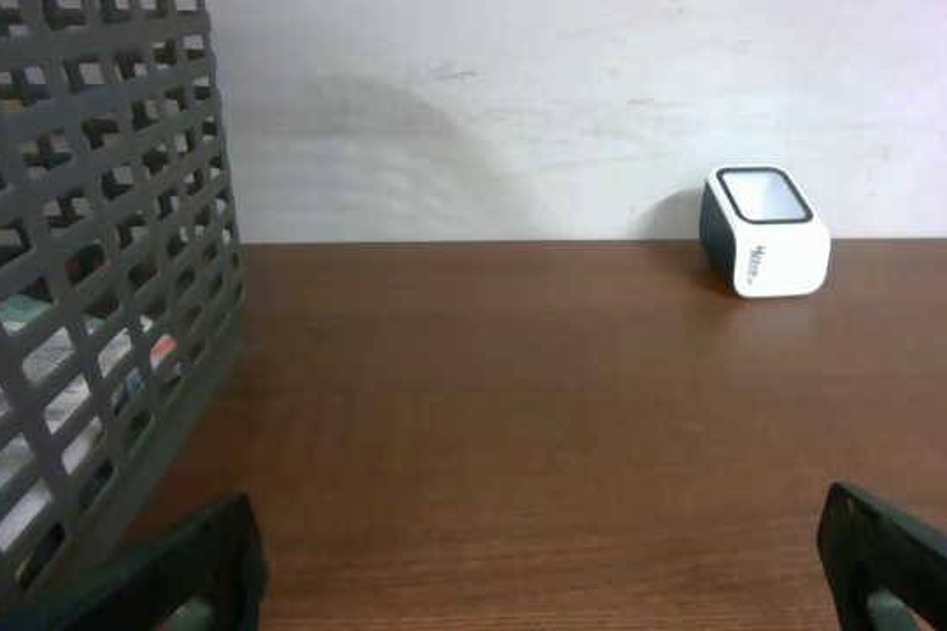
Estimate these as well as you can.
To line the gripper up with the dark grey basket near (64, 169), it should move 194mm left and 25mm up.
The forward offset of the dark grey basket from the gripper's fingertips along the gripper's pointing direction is 160mm.
